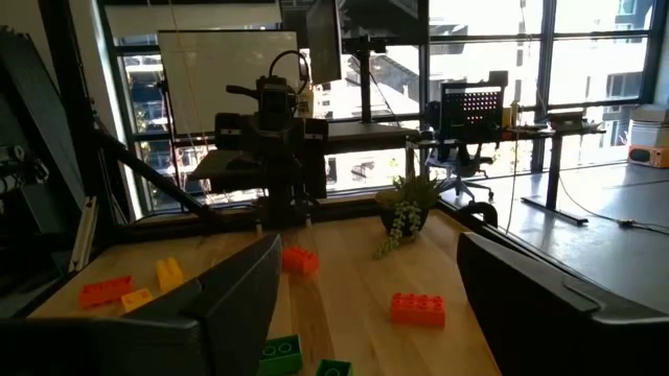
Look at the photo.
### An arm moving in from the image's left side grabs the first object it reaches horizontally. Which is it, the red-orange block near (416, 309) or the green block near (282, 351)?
the green block

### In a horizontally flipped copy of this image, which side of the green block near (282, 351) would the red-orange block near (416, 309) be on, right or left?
left

